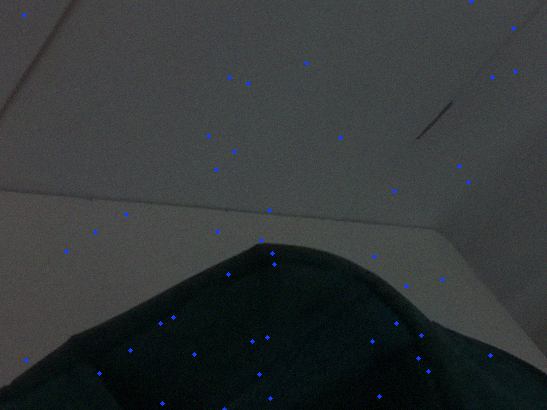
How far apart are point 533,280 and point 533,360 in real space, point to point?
Approximately 0.56 m

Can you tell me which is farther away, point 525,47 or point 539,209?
Point 539,209

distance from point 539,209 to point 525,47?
Approximately 0.42 m

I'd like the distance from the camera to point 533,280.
Approximately 1.38 m

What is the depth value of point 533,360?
Approximately 0.84 m

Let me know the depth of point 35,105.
Approximately 0.44 m

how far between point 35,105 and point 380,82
Approximately 0.26 m

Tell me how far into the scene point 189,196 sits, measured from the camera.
Approximately 0.59 m

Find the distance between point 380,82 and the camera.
Approximately 0.61 m

